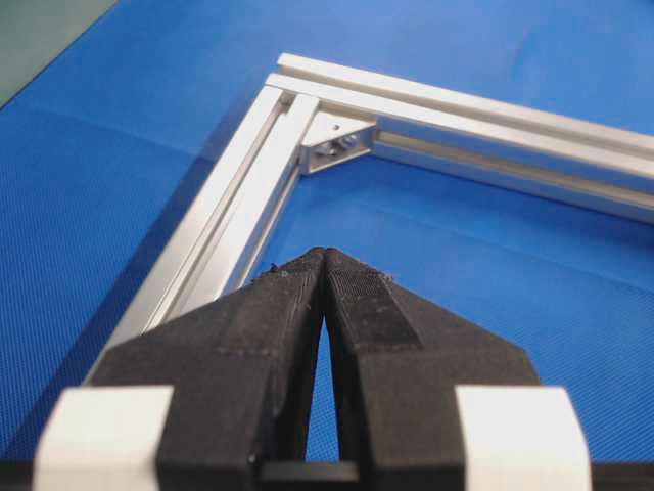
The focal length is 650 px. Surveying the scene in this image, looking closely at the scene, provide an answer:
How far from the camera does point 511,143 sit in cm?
30.0

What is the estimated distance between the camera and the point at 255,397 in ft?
0.227

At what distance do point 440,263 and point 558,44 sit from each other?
20.4cm

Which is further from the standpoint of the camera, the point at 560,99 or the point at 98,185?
the point at 560,99

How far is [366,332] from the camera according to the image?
86 mm

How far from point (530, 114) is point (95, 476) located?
29.0 cm

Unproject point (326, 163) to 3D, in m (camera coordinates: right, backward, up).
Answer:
(0.005, -0.321, 0.039)

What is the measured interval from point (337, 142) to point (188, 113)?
0.287 ft

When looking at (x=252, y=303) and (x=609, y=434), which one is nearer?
(x=252, y=303)

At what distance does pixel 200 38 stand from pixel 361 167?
0.143 metres

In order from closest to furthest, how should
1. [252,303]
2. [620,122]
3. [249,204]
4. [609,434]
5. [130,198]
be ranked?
[252,303], [609,434], [249,204], [130,198], [620,122]

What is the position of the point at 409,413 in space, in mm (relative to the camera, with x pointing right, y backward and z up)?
(10, -67, -18)

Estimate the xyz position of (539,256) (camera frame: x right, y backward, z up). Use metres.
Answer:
(0.101, -0.294, -0.007)

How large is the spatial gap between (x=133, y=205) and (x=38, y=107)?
93 millimetres

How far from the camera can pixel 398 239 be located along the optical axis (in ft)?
0.972

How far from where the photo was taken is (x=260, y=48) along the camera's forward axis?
1.277 feet

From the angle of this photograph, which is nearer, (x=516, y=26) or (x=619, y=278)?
(x=619, y=278)

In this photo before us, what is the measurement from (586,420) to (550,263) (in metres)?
0.076

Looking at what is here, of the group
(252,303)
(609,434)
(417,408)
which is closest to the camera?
(417,408)

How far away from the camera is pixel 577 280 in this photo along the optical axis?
0.286 m

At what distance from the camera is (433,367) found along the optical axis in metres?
0.073

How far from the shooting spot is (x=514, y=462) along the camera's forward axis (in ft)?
0.204

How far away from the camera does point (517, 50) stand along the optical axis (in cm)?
40.1
